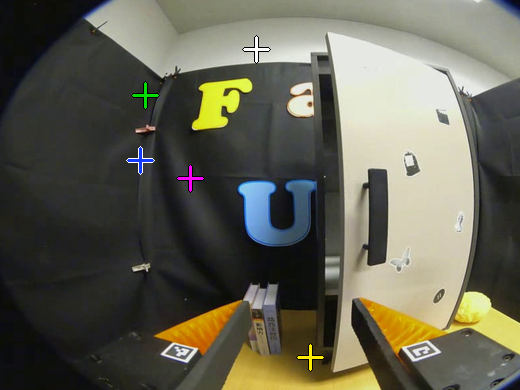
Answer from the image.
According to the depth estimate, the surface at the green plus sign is 0.88 meters from the camera.
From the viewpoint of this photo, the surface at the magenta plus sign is 0.93 meters away.
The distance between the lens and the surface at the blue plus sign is 0.91 meters.
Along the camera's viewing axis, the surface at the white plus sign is 0.95 meters out.
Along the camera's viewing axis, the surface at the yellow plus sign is 0.47 meters out.
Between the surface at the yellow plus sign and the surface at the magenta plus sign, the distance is 0.92 meters.
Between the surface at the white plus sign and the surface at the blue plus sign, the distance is 0.92 meters.
